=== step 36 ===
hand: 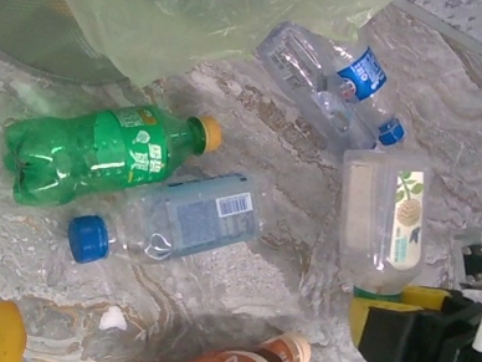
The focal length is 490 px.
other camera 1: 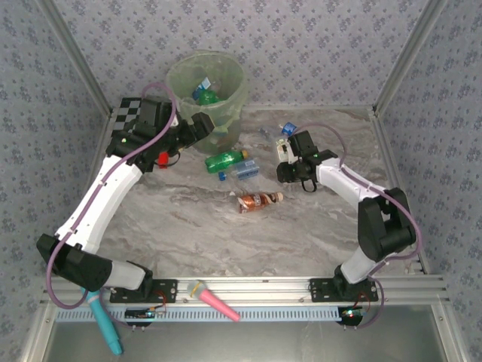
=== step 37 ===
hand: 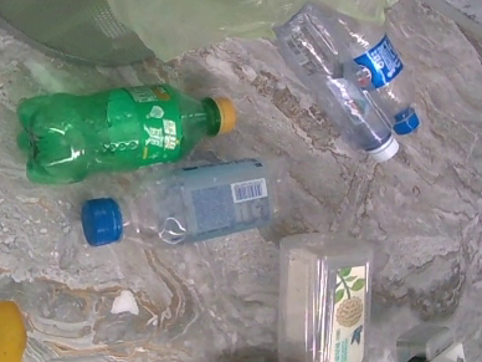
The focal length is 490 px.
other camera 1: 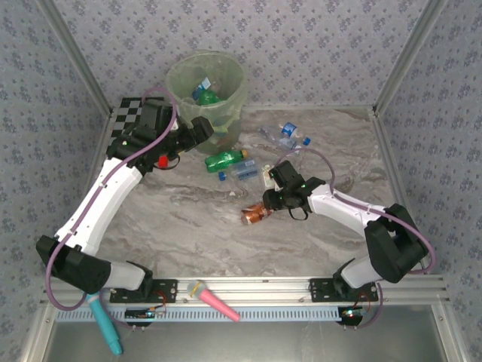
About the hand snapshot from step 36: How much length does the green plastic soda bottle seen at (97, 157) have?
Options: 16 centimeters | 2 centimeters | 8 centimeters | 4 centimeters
16 centimeters
